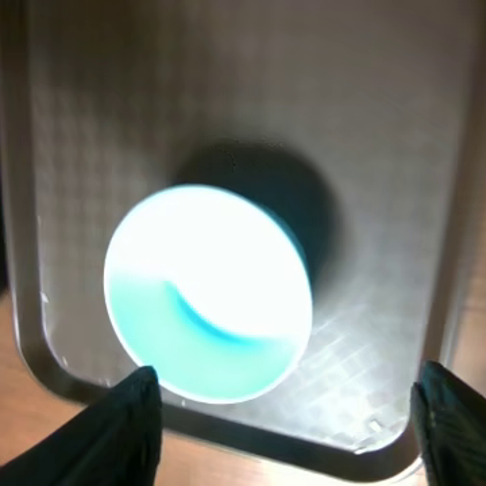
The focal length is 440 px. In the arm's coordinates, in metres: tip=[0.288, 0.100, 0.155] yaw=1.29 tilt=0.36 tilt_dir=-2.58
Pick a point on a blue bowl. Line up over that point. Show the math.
Blue bowl: pixel (208, 290)
Where the gripper would land: (360, 250)
Error right in the image ≈ -0.095 m
Error up in the image ≈ -0.034 m
Image right, in the arm's axes = (cos(yaw), sin(yaw)) = (cos(1.29), sin(1.29)) = (0.277, 0.961)
Image up, in the arm's axes = (-sin(yaw), cos(yaw)) = (-0.961, 0.277)
Move = error right × image right + error up × image up = -0.095 × (0.277, 0.961) + (-0.034) × (-0.961, 0.277) = (0.006, -0.101) m
Goal = tip + move = (0.288, 0.100) + (0.006, -0.101) = (0.294, -0.001) m
Distance to move = √(0.006² + (-0.101)²) = 0.101 m
Already lined up (within 0.02 m)? 0.101 ≥ 0.02, so no
